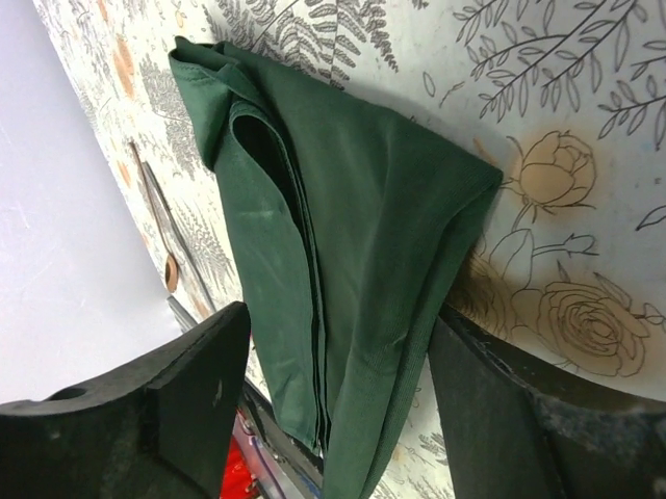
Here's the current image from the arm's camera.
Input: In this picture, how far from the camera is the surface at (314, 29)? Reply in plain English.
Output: Its depth is about 14.5 cm.
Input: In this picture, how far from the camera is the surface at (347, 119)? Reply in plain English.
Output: Its depth is about 13.4 cm.
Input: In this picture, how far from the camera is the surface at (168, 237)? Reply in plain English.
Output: Its depth is about 54.9 cm.
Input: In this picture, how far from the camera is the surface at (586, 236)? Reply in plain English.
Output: Its depth is about 9.8 cm.
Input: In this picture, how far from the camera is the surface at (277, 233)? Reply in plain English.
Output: Its depth is about 20.1 cm.
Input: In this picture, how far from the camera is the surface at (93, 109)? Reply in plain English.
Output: Its depth is about 60.5 cm.
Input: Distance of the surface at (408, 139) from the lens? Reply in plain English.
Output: Depth: 11.7 cm.
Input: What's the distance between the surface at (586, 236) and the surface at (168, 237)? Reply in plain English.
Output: About 51.9 cm.
